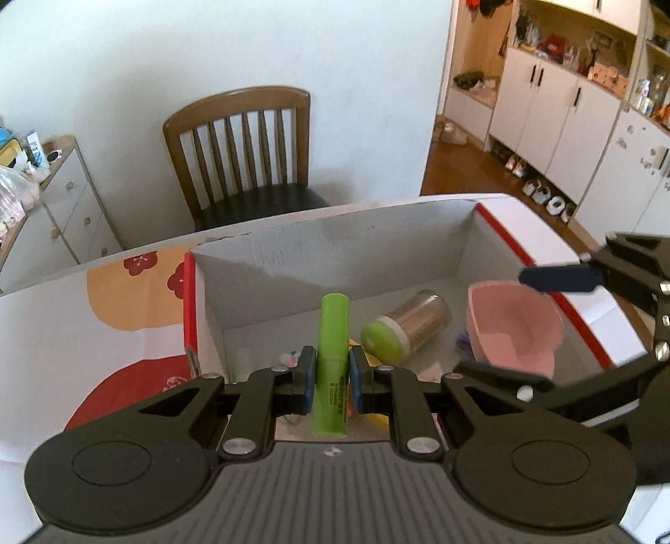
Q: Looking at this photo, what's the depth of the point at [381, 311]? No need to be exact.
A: The distance between the lens and the point at [381, 311] is 33 cm.
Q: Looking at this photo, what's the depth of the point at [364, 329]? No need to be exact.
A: The distance between the lens and the point at [364, 329] is 27 cm.
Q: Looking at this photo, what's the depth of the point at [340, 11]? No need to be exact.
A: The distance between the lens and the point at [340, 11] is 69 cm.
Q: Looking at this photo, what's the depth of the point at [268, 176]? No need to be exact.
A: The distance between the lens and the point at [268, 176] is 103 cm.
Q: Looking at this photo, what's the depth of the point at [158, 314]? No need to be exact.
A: The distance between the lens and the point at [158, 314] is 31 cm.
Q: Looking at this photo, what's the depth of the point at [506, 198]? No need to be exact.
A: The distance between the lens and the point at [506, 198] is 48 cm.
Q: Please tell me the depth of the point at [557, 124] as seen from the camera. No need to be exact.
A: The camera sees the point at [557, 124] at a depth of 146 cm.
